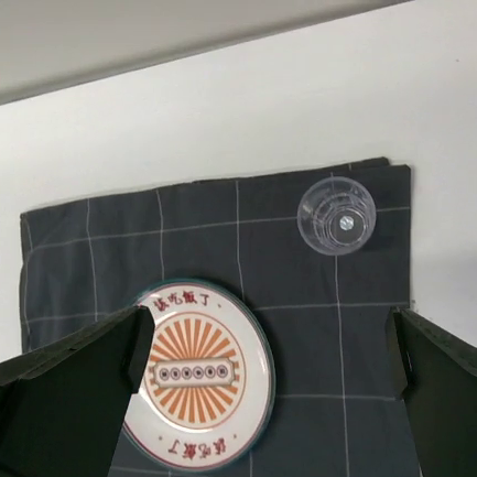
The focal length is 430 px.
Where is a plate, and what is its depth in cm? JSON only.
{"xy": [199, 410], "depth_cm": 45.5}
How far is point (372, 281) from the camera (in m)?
0.405
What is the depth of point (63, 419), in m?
0.096
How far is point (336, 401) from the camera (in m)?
0.412
